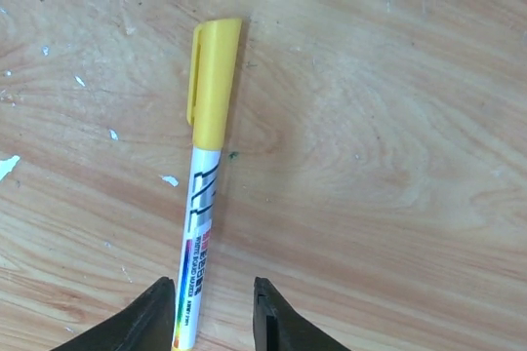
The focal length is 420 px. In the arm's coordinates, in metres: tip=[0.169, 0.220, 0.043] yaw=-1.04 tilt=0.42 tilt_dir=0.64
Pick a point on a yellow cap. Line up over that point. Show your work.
Yellow cap: at (215, 34)
Spot straight below the gripper: (219, 250)
Offset right in the picture ≈ 0.000 m
Offset up in the picture ≈ 0.081 m
Picture right, in the arm's axes = (cos(yaw), sin(yaw)) = (cos(-1.04), sin(-1.04)) = (0.506, -0.862)
Picture up, in the arm's axes = (-sin(yaw), cos(yaw)) = (0.862, 0.506)
Move = offset right × picture right + offset up × picture up = 0.000 × (0.506, -0.862) + 0.081 × (0.862, 0.506) = (0.070, 0.041) m
Goal = tip + move = (0.169, 0.220) + (0.070, 0.041) = (0.239, 0.261) m
Length of the move = √(0.070² + 0.041²) = 0.081 m
Already lined up (within 0.02 m)? 0.081 ≥ 0.02, so no
